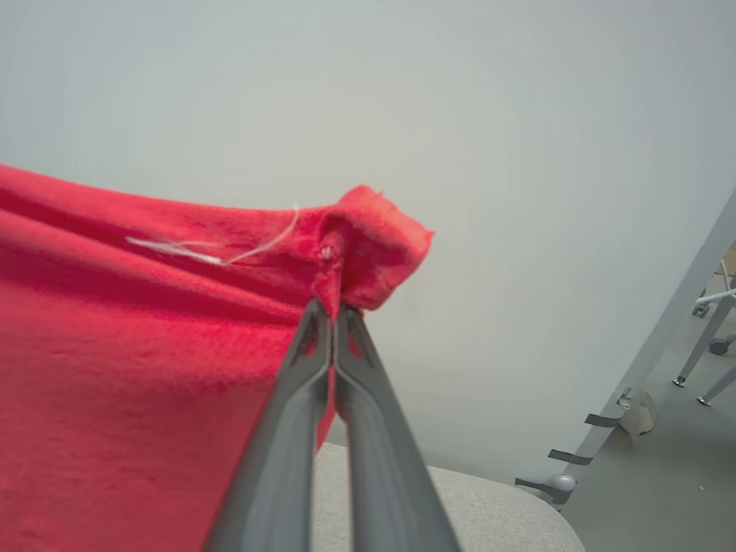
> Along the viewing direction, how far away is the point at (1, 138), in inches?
Close to 22.7 in.
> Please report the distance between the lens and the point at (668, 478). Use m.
Around 1.134 m.
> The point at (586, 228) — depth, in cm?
Depth: 48.8 cm.
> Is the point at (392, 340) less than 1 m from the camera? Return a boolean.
True
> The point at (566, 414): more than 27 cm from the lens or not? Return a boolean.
True
